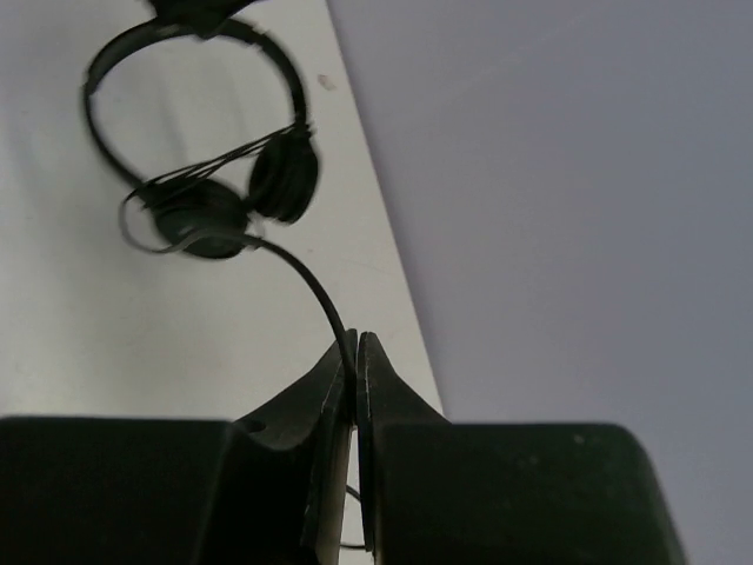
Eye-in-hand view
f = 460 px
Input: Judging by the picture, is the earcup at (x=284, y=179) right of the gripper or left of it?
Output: left
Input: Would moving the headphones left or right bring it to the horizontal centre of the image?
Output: right
